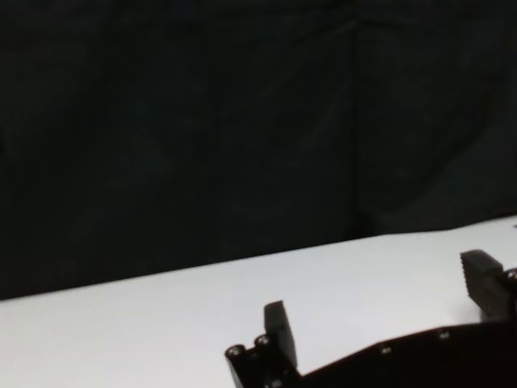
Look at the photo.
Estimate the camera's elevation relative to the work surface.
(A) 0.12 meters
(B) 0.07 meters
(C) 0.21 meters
C
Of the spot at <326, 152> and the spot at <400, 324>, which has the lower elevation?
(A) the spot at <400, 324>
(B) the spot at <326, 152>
A
